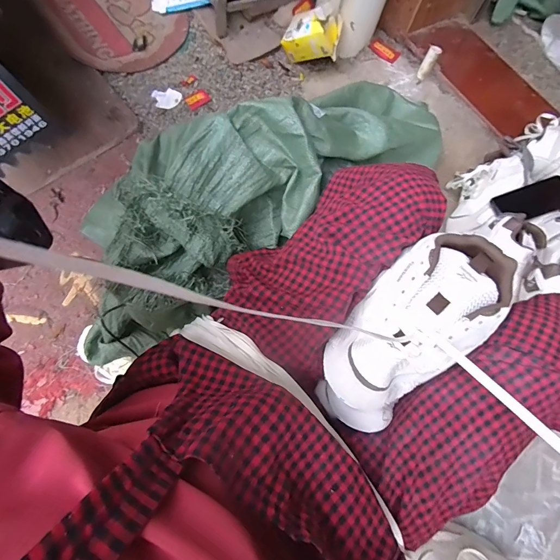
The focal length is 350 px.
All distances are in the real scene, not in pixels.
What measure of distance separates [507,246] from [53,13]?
4.305ft

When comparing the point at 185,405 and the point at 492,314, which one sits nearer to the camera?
the point at 185,405

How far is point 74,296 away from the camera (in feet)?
2.650

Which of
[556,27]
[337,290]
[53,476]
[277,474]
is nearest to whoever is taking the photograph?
[53,476]

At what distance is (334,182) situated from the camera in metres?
0.487

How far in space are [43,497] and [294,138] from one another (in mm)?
504

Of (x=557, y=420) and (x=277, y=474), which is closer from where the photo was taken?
(x=277, y=474)

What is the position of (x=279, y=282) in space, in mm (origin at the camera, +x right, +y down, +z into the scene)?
(0, 3, 410)

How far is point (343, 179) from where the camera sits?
47.9cm

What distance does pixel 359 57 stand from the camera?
3.352ft

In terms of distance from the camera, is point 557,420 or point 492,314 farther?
point 557,420

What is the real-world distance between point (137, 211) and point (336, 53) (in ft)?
2.786

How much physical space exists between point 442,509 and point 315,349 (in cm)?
20.0

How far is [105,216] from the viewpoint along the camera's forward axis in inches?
23.15

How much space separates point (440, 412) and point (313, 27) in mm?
987

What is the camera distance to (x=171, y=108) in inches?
38.15

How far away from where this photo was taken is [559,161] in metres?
0.746

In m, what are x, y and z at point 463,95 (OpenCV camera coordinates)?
(0.496, -0.499, 0.943)

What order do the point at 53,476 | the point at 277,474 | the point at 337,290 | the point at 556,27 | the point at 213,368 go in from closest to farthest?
1. the point at 53,476
2. the point at 277,474
3. the point at 213,368
4. the point at 337,290
5. the point at 556,27

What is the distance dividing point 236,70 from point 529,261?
0.902 metres

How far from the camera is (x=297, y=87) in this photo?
1039 mm

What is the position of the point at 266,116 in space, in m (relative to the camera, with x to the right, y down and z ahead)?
(-0.021, -0.246, 0.526)

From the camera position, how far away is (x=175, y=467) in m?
0.224
